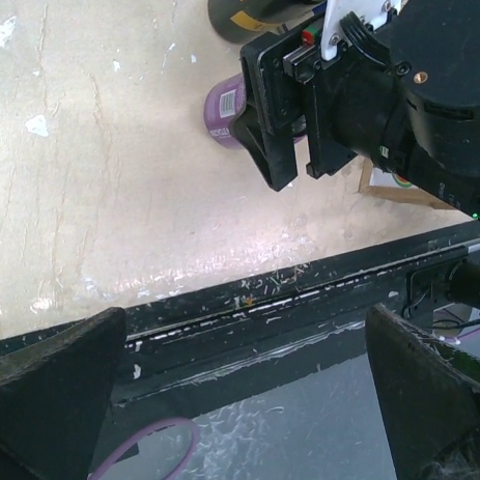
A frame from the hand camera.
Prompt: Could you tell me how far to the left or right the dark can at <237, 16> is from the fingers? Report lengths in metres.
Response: Roughly 0.014 meters to the left for the dark can at <237, 16>.

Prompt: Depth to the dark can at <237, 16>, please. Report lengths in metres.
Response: About 0.331 meters from the camera.

